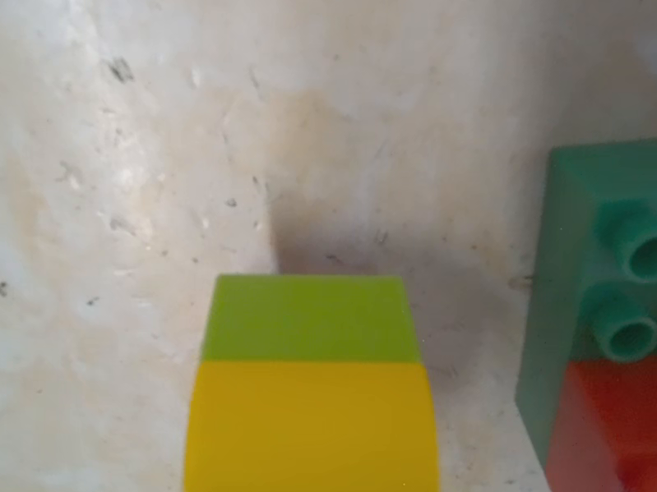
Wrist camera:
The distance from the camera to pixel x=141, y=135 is 9.9 cm.
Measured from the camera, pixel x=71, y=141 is 9.9 cm away.
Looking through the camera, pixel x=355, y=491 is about 7.2 cm away.
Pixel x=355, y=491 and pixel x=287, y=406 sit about 1.3 cm from each other.
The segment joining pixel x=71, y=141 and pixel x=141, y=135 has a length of 1.3 cm.
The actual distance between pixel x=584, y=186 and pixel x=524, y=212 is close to 1.7 cm.
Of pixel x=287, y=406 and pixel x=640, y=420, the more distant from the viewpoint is pixel x=640, y=420.
